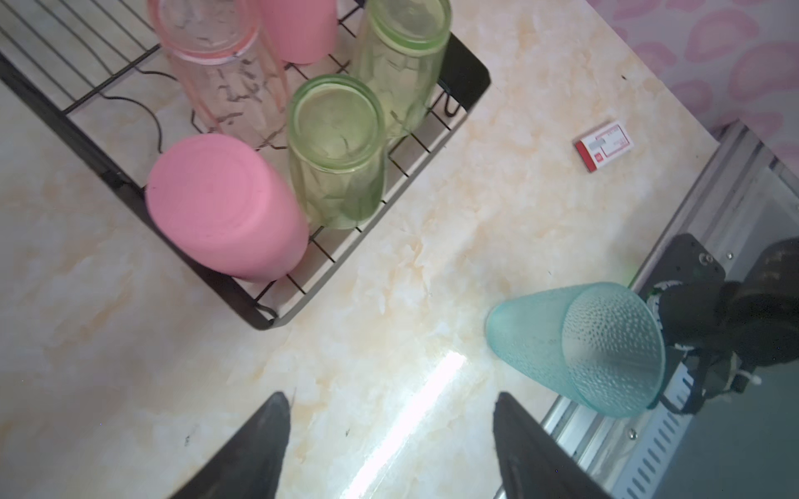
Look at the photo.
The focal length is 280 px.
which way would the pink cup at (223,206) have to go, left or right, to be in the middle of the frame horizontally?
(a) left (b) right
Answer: b
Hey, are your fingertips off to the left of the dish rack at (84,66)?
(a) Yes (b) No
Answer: b
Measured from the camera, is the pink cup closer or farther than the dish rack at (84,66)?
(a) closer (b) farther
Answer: a
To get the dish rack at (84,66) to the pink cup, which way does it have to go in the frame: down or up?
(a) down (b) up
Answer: a
